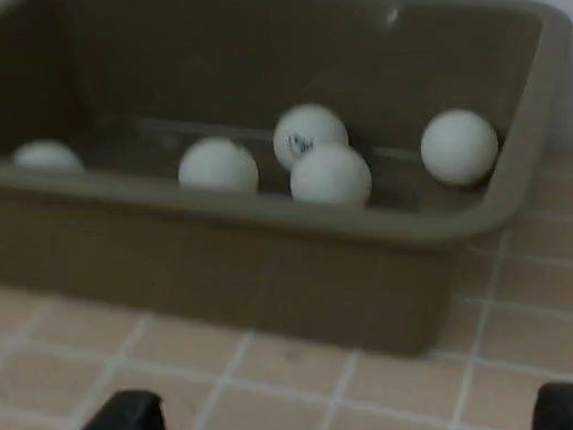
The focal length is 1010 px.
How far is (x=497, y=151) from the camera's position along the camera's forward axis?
533 mm

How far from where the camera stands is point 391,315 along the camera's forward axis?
1.355 ft

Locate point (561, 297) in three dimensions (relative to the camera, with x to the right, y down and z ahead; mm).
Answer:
(129, 39, 472)

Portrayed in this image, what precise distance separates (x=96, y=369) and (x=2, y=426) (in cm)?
4.7

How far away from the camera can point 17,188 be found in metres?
0.40

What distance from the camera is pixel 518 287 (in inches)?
18.92

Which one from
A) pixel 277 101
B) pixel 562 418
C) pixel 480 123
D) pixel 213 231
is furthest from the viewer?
pixel 277 101

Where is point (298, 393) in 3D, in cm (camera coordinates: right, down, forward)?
(0.5, 7.5, 42.3)

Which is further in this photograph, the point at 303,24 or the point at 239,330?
the point at 303,24

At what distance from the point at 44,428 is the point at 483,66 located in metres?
0.28

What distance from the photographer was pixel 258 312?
43.7 centimetres

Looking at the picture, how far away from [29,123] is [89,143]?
51 mm

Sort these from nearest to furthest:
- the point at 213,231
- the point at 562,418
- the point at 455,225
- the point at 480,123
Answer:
the point at 562,418
the point at 455,225
the point at 213,231
the point at 480,123

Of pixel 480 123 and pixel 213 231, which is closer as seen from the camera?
pixel 213 231

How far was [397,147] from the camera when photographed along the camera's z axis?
1.849 ft

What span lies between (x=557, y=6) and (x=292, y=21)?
0.14m

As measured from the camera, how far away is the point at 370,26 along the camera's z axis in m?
0.54

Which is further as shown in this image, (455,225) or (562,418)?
(455,225)

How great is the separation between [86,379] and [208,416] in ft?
0.20

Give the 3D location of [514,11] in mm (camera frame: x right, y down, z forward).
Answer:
(115, -103, 509)

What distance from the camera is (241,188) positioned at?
1.666 feet

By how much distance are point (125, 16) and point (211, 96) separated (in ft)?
0.22

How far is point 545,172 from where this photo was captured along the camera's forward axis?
1.875 ft
